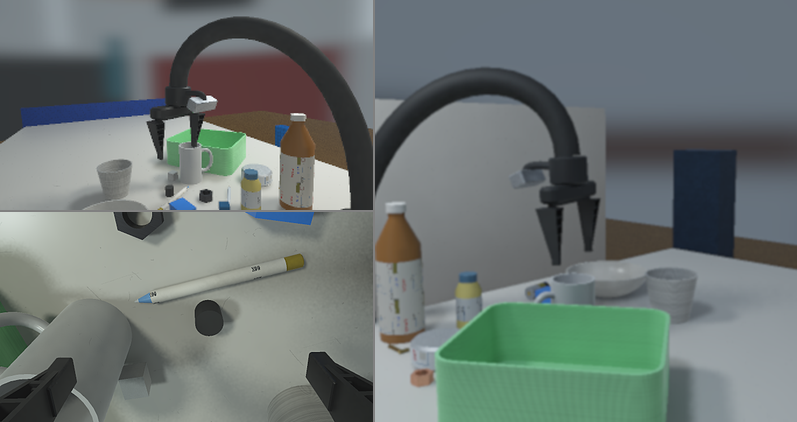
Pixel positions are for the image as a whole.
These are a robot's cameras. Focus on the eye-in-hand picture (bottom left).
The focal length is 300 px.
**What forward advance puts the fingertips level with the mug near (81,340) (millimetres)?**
about 52 mm

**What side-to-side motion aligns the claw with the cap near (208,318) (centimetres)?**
right: 1.5 cm

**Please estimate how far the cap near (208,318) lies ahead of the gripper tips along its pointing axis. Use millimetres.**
about 96 mm

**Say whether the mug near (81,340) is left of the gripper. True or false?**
true

